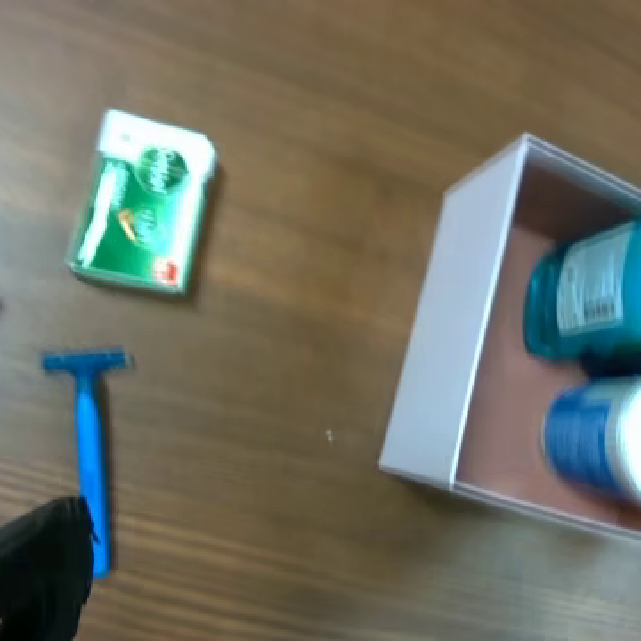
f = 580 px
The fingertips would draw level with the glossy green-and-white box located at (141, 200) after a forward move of 22.6 centimeters.
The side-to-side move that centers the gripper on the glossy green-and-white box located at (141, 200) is 12.0 centimeters left.
